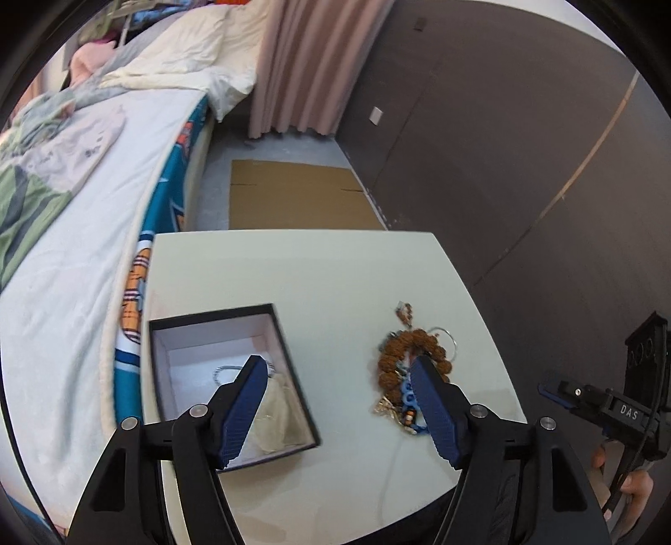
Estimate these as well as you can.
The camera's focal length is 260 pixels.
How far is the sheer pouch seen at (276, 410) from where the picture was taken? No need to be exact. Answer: approx. 18 centimeters
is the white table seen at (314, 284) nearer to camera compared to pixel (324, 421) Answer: no
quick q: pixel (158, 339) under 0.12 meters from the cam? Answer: no
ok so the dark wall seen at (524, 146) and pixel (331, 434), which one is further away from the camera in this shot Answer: the dark wall seen at (524, 146)
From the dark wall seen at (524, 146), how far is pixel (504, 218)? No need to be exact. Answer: approx. 24 centimeters
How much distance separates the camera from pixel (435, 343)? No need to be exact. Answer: approx. 27 centimeters
